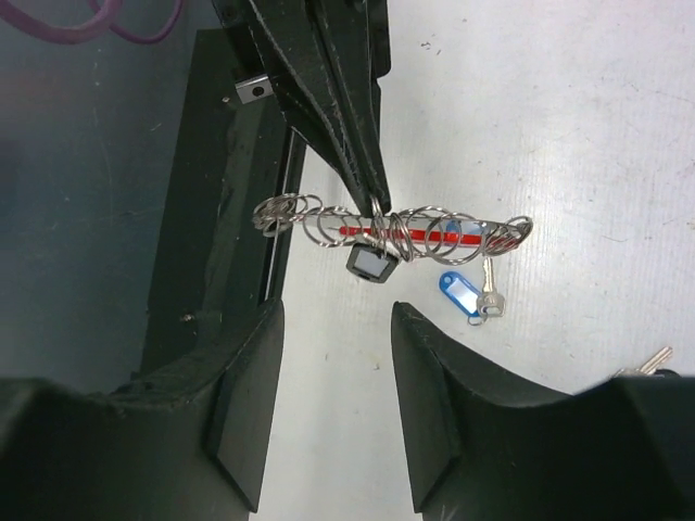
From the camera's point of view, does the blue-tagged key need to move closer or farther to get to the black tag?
closer

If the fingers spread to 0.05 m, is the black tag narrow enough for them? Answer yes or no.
yes

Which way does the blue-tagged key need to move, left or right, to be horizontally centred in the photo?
left

